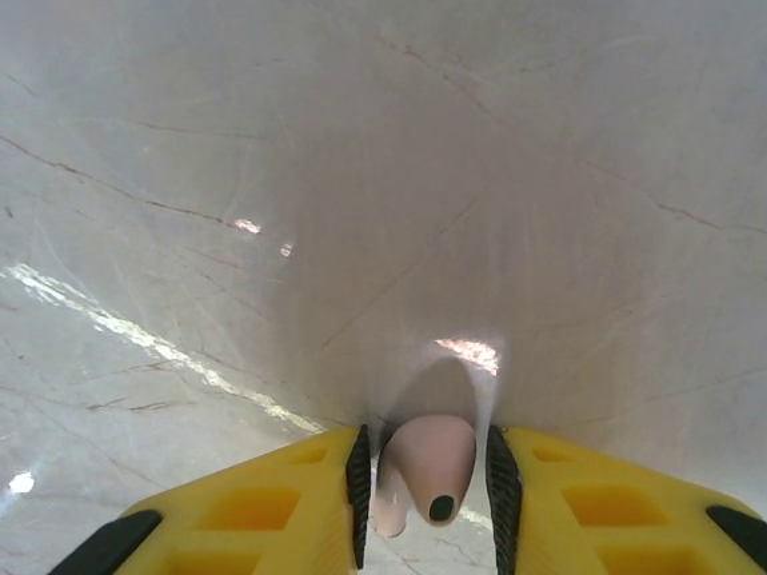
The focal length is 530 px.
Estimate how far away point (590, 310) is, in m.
0.077
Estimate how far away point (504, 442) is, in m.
0.081
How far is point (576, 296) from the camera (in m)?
0.076
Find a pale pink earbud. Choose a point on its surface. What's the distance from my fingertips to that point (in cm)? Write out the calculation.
Where the fingertips would meet: at (428, 454), depth ≈ 9.3 cm
Pale pink earbud: at (424, 468), depth ≈ 8.4 cm
Forward = object depth − fingertip depth = 8.4 − 9.3 = -0.9 cm
Right of the fingertips ≈ -0.1 cm
Down from the fingertips ≈ -0.1 cm
Total distance = √(forward² + right² + down²) = √((-0.9)² + (-0.1)² + (-0.1)²) = 0.9 cm
